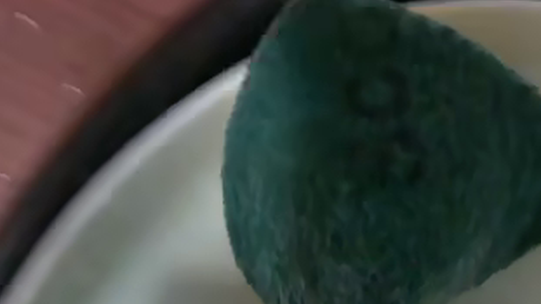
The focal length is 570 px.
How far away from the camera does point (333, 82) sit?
7.4 cm

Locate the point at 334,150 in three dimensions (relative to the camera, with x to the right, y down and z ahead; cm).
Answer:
(0.8, 0.0, 7.2)

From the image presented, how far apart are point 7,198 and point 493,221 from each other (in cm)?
8.5

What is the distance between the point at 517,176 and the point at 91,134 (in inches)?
3.03

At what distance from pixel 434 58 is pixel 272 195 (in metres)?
0.028

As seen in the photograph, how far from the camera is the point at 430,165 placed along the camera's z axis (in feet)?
0.235

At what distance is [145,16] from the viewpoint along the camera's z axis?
11.4 cm

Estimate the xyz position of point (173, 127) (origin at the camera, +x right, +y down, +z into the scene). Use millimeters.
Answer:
(-16, -4, 99)

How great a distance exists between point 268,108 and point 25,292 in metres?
0.058

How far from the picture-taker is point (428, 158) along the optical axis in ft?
0.235

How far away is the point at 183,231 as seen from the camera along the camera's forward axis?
105 millimetres

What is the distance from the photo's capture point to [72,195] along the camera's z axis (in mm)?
109

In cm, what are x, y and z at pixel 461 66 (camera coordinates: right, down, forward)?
(2.6, -1.2, 7.5)

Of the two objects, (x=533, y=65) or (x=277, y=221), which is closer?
(x=277, y=221)

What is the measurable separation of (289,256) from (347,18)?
33mm

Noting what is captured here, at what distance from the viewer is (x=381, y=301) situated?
0.230 feet

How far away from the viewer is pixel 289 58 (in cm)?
7.7

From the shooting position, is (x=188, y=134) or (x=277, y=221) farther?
(x=188, y=134)

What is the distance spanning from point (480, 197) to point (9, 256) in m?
0.083

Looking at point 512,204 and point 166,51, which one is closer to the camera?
point 512,204

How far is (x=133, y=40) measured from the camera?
114 mm
